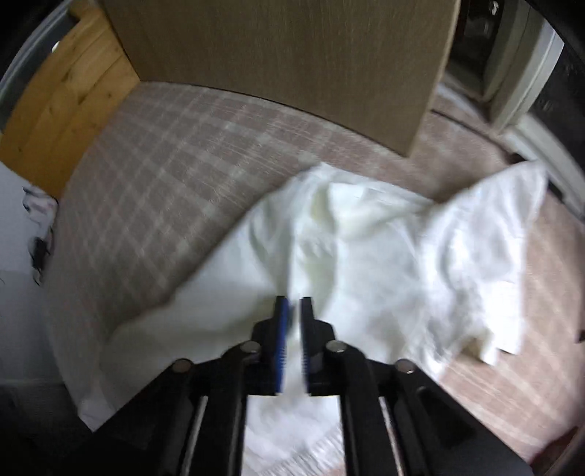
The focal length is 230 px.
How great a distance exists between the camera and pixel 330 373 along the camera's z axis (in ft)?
0.24

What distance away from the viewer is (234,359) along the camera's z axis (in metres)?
0.07

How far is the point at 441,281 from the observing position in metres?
0.12

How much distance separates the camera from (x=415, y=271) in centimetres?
12.3

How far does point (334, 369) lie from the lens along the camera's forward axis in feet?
0.24

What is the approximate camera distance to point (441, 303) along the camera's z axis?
0.12 m

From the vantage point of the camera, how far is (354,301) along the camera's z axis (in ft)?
0.42

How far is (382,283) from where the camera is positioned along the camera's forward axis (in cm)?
12.8
